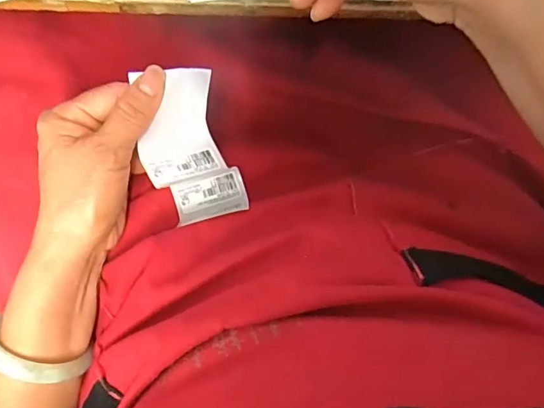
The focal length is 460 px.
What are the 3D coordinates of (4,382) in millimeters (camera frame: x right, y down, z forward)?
(-159, 106, 252)

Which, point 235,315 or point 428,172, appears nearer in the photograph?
point 235,315

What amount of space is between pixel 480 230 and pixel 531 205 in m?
0.043

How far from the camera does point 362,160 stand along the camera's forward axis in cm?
36.2

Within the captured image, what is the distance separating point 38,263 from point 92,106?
10.0cm

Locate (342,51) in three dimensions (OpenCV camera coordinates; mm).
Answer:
(60, -132, 415)

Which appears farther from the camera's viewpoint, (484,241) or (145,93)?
(484,241)

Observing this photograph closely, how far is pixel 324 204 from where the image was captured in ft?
1.018

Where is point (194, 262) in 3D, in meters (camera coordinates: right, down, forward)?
(-0.049, 0.037, 0.281)

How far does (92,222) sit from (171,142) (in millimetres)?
69

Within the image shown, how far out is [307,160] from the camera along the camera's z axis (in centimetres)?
36.4

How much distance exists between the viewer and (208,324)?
0.237m

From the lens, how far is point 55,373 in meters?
0.258

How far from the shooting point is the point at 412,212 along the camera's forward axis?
1.030 ft

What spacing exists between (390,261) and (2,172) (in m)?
0.291

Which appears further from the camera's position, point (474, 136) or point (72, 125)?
point (474, 136)

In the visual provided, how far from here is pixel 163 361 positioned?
0.797ft

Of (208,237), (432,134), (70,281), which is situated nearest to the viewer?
(70,281)

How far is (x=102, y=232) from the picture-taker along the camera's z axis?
269 mm

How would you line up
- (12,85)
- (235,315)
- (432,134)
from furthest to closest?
(432,134) > (12,85) > (235,315)

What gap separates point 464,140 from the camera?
0.355 metres

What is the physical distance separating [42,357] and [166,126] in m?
0.160

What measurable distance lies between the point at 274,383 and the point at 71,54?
0.288m
